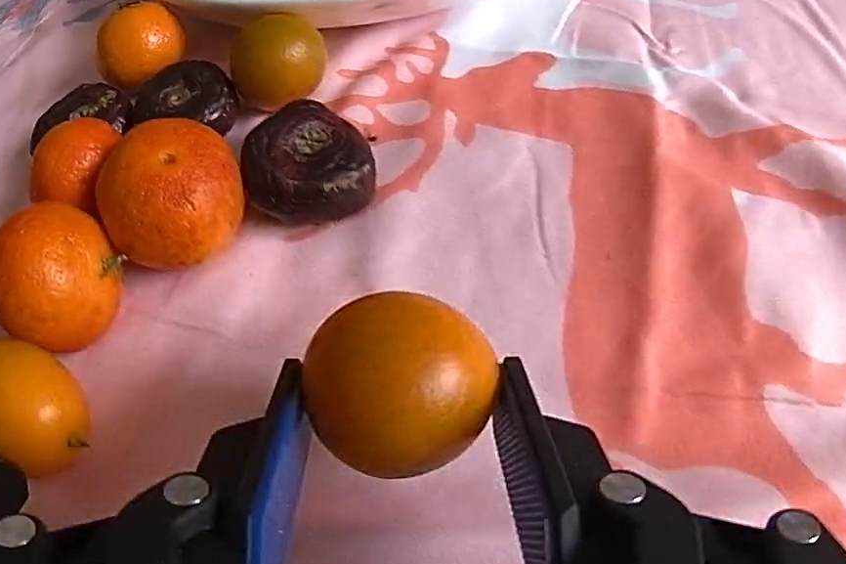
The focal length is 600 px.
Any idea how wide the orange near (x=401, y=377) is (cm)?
approx. 3.5 cm
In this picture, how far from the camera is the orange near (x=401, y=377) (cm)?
approx. 10.2 cm
